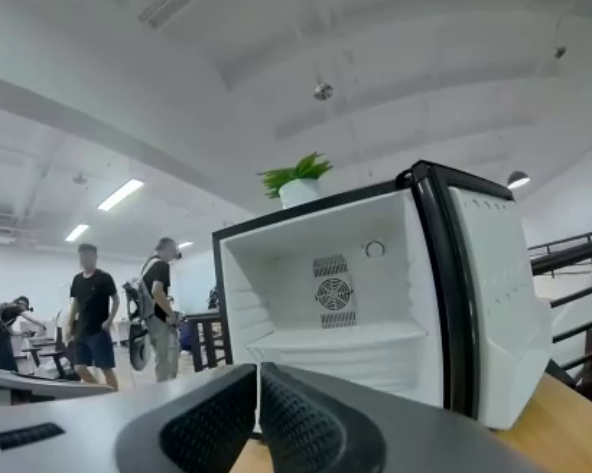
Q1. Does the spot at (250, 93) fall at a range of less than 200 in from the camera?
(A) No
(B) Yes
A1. B

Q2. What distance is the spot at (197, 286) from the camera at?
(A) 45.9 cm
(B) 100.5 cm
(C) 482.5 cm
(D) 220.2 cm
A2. C

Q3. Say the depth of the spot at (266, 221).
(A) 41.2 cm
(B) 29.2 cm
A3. A

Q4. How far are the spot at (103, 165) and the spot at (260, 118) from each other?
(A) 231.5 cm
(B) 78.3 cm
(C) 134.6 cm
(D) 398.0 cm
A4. A

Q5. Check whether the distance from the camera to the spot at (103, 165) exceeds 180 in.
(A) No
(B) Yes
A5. A

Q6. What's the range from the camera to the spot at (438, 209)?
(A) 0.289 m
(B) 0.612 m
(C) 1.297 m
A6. A

